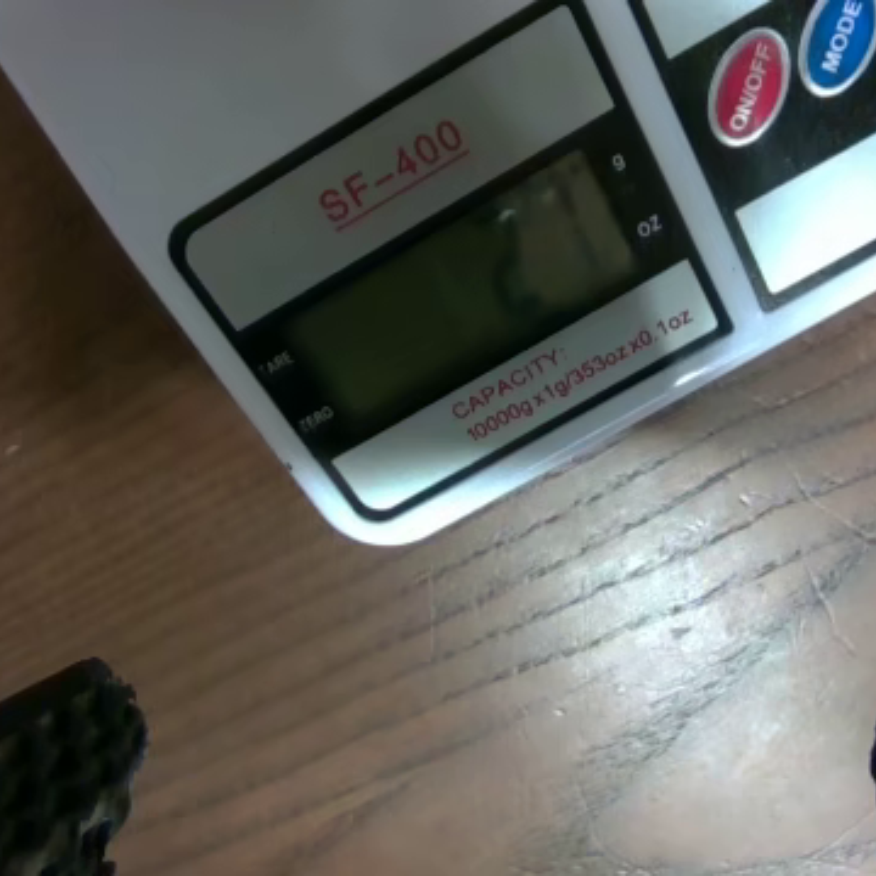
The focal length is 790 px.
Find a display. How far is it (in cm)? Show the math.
Position in the image: (458, 290)
Edge pixels: (318, 383), (612, 212)
Size in the image = sqrt((612 - 318)^2 + (383 - 212)^2) = 340 px
Actual size: about 5.2 cm
Distance = focal length * actual size / size in the image = 790 * 5.2 / 340 = 12.1 cm
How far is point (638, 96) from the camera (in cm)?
11.1
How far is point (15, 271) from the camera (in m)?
0.134
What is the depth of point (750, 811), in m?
0.169
